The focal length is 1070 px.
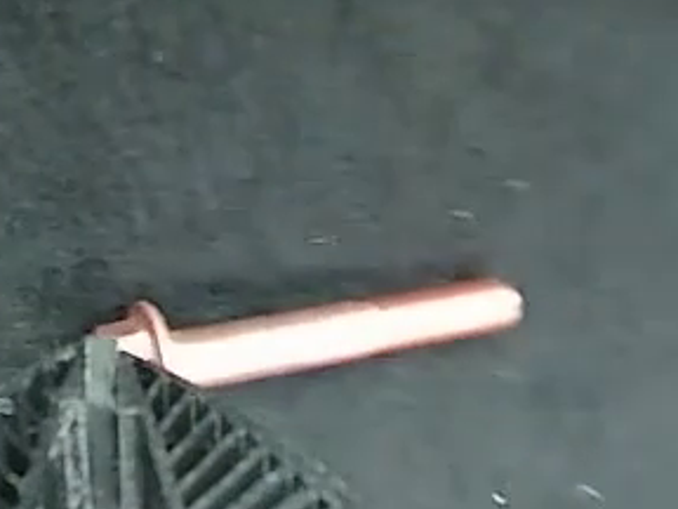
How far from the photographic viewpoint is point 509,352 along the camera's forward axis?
0.180m

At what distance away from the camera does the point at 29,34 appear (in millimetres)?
137

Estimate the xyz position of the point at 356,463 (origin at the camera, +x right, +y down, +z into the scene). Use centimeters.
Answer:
(0.3, 3.4, 17.6)

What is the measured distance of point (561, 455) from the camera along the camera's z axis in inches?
7.47

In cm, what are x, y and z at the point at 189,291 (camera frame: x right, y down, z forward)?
(-2.2, 0.5, 15.7)

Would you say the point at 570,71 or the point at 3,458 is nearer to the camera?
the point at 3,458

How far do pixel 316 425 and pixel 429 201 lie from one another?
0.130 feet

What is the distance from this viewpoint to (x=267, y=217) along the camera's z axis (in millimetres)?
158

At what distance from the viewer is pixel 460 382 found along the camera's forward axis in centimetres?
17.9

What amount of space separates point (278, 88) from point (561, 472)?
0.085m

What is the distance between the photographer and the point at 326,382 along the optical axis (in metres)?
0.170

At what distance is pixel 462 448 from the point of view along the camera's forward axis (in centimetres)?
18.2

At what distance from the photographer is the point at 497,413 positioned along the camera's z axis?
183 mm

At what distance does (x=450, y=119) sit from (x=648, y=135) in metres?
0.035

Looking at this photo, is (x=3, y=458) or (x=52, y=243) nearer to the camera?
(x=3, y=458)

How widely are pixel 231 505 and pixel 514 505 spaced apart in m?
0.099
